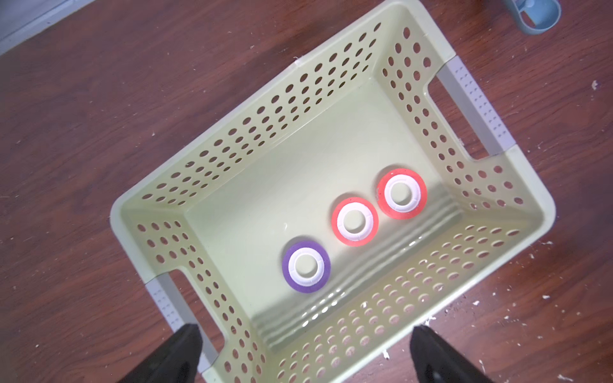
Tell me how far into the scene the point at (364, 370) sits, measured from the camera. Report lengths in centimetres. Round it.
25

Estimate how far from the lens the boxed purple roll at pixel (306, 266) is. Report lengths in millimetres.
249

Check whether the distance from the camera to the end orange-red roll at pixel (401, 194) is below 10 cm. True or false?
false

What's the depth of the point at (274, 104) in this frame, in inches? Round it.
7

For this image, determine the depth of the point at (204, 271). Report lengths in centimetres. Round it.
22

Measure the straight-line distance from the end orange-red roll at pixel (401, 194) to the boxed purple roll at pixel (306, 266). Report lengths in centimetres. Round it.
14

